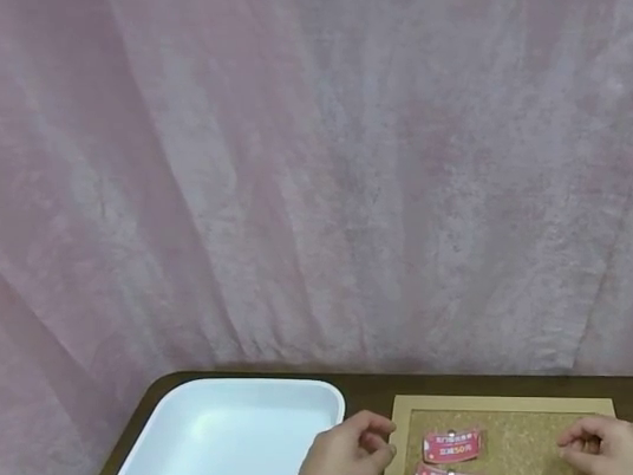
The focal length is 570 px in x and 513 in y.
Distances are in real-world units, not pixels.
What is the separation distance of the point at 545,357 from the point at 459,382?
6.12 inches

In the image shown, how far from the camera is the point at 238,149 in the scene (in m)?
0.626

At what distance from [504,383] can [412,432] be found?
0.649 ft

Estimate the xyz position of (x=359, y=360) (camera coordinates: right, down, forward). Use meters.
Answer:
(0.066, 0.205, 0.854)

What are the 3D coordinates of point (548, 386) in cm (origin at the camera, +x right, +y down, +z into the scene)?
(35.0, 25.2, 81.1)

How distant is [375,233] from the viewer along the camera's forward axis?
66.4 centimetres

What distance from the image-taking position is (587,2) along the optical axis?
0.435m

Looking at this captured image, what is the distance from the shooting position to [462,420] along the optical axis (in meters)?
0.747

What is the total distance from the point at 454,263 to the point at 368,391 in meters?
0.343

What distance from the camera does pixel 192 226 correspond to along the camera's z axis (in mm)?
715

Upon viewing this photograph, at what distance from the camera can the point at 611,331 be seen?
27.80 inches

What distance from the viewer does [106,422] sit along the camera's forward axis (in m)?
0.846

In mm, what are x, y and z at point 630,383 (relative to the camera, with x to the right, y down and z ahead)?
(471, 245, 780)

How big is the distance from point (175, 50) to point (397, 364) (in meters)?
0.554

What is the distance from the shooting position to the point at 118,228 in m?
0.727

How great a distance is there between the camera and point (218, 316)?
840 mm
